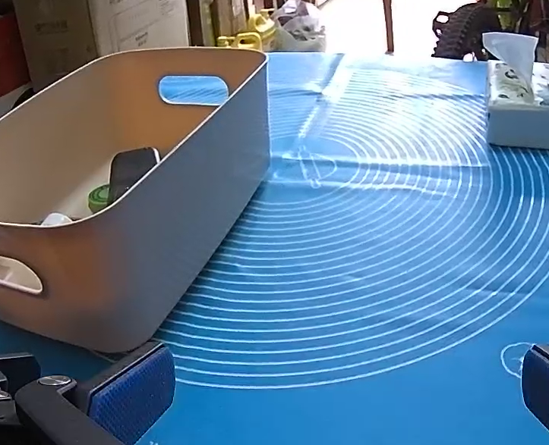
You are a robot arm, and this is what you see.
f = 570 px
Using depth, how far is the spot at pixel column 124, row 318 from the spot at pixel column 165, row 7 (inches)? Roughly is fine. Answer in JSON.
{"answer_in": 48}

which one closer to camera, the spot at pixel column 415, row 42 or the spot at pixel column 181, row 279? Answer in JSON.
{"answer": "spot at pixel column 181, row 279"}

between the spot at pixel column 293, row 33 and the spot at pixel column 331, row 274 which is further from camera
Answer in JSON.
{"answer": "spot at pixel column 293, row 33"}

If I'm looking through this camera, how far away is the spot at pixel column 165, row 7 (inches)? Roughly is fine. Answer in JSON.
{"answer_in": 54}

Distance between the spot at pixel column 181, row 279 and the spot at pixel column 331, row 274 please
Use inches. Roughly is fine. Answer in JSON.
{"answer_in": 4}

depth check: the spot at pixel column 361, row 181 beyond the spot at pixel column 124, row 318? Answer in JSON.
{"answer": true}

